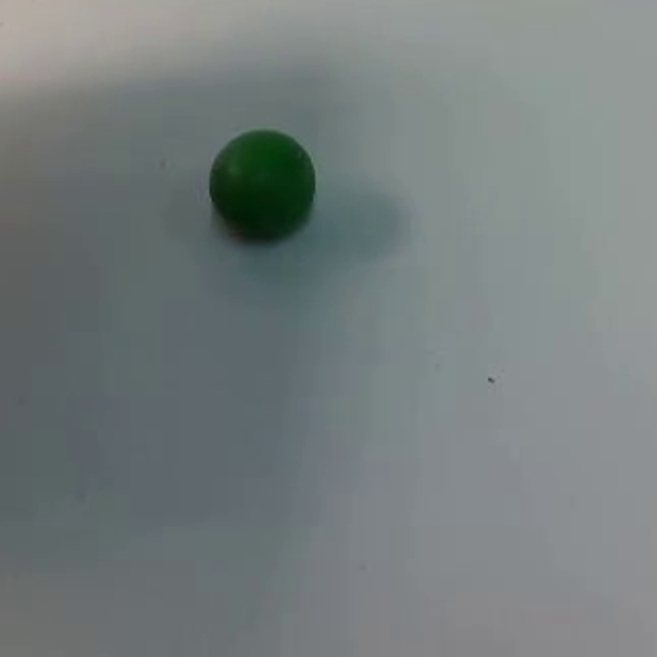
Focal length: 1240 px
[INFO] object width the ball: 4.3 centimeters
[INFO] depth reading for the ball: 50.0 centimeters
